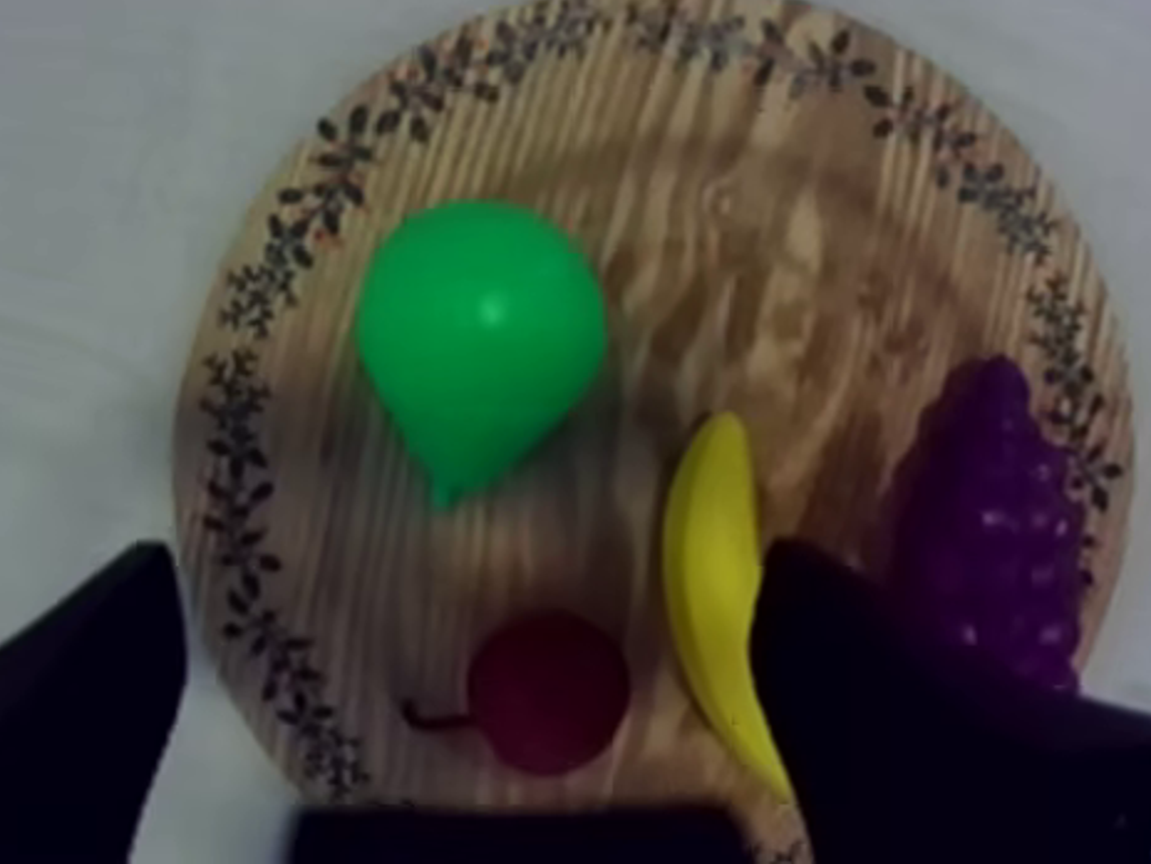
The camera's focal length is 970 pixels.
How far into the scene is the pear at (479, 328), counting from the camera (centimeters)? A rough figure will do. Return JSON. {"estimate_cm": 25}
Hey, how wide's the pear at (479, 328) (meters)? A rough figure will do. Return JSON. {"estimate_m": 0.07}
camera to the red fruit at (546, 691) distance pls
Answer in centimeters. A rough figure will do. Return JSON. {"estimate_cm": 27}
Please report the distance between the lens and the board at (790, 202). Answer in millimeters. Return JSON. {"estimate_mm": 292}
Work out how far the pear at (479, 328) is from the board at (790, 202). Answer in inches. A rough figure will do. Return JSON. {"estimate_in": 5}
